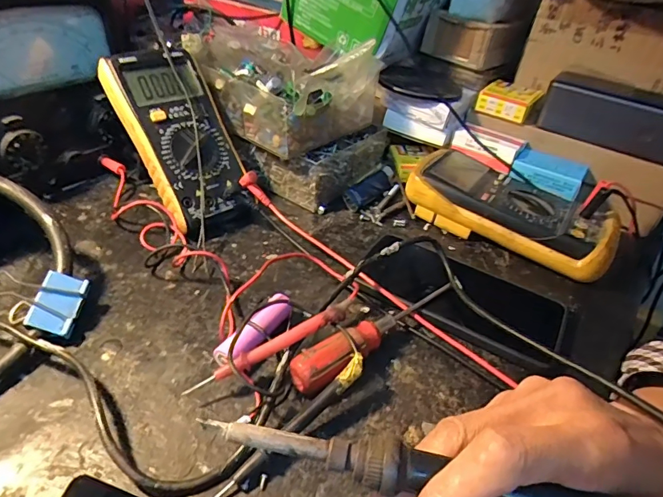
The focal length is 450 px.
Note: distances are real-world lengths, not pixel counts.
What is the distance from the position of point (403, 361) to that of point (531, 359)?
8.7cm

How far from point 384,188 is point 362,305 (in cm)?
18.2

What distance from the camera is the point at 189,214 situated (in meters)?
0.391

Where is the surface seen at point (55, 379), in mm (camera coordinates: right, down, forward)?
(-172, 82, 278)

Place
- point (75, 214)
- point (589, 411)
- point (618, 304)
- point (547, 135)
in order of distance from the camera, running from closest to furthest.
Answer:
point (589, 411) → point (618, 304) → point (75, 214) → point (547, 135)

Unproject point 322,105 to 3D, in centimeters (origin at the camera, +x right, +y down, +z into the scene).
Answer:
(-0.8, -13.3, 41.6)

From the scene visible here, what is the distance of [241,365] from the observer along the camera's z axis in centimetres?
27.2

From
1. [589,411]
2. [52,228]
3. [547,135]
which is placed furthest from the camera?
[547,135]

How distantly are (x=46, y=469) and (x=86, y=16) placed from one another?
1.270ft

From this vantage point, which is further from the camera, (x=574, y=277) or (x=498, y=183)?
(x=498, y=183)

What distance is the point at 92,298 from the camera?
334mm

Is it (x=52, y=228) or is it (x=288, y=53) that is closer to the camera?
(x=52, y=228)

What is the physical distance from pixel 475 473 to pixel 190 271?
27.5 centimetres

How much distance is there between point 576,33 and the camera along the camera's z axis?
1.498 feet

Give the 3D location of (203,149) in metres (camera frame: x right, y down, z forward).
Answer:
(-0.117, -0.091, 0.408)

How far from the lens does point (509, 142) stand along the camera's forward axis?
470 millimetres

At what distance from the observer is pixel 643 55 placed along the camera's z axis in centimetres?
43.0

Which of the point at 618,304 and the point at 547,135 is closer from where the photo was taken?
the point at 618,304

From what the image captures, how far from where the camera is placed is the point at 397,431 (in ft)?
0.868

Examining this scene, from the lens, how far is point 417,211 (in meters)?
0.444

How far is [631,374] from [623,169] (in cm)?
25.0

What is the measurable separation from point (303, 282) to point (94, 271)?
168 millimetres

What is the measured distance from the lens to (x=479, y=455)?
0.534 feet
